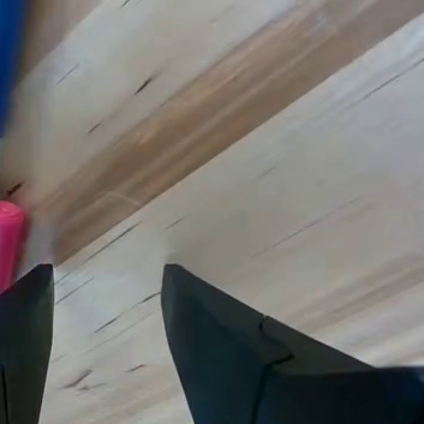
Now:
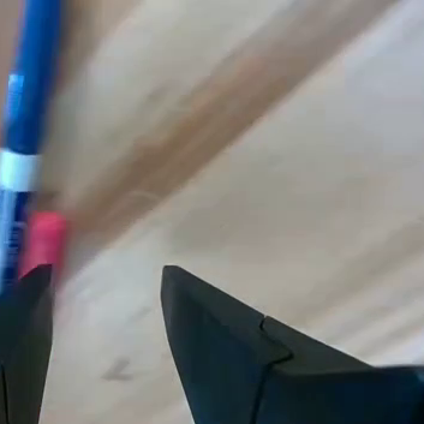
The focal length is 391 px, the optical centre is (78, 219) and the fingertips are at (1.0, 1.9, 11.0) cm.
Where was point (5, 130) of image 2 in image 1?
out of view
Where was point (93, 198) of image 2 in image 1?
[60, 196]
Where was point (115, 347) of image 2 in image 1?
[79, 357]
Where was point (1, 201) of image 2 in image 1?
out of view
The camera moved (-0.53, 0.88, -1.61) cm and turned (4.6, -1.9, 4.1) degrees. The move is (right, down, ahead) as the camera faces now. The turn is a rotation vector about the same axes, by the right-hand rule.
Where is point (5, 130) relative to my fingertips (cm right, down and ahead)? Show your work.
Same point in image 1: out of view, so can't triangulate
Depth ~ 11.1 cm
Right of the camera = (x - centre x) * depth / focal length = (5 - 78) * 11.1 / 391 = -2.1 cm
Down from the camera = (y - centre y) * depth / focal length = (130 - 219) * 11.1 / 391 = -2.5 cm
From the fingertips = (right, down, depth) - fingertips = (-2.1, -2.5, 11.1) - (1.0, 1.9, 11.0) = (-3.1, -4.4, 0.1) cm
Is that point where the fingertips would close? no
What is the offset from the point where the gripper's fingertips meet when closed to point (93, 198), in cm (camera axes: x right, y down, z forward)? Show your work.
Same point in image 1: (60, 196)
Lens distortion: small
With the camera's turn undone = (60, 196) rotated by (-4.6, 1.9, -4.1) degrees = (73, 228)
Parallax in y = 228 - 198 = 30 px
Pixels from centre = 228 - 219 = 9 px
Depth = (focal length * move down - pixels from centre * move ahead) / parallax = (391 * 0.88 - 9 * (-1.61)) / 30 = (344.08 - (-14.49)) / 30 = 358.57 / 30 = 12.0 cm
Right of the camera = (x - centre x) * depth / focal length = (93 - 78) * 12.0 / 391 = 0.5 cm
Down from the camera = (y - centre y) * depth / focal length = (198 - 219) * 12.0 / 391 = -0.6 cm
From the fingertips = (right, down, depth) - fingertips = (0.5, -0.6, 12.0) - (1.0, 1.9, 11.0) = (-0.5, -2.5, 1.0) cm
Is that point where the fingertips would close? no
